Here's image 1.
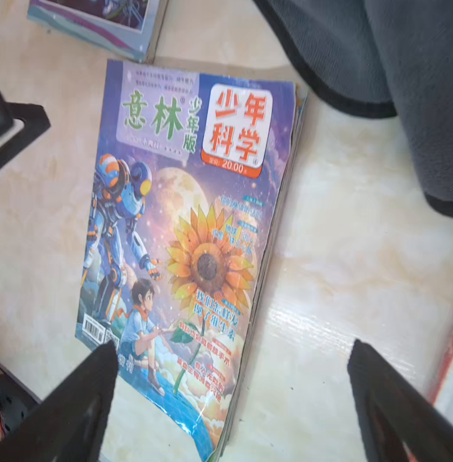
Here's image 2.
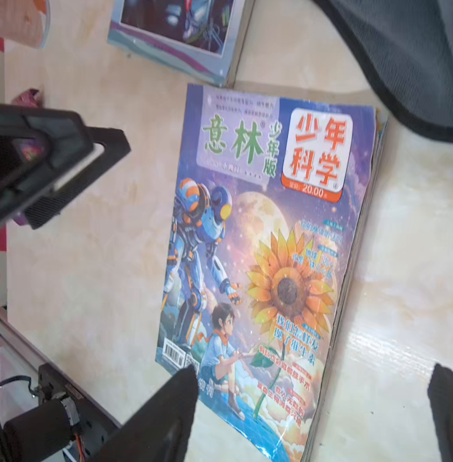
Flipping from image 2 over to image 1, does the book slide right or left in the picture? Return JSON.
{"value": "left"}
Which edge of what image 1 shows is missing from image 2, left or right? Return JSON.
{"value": "right"}
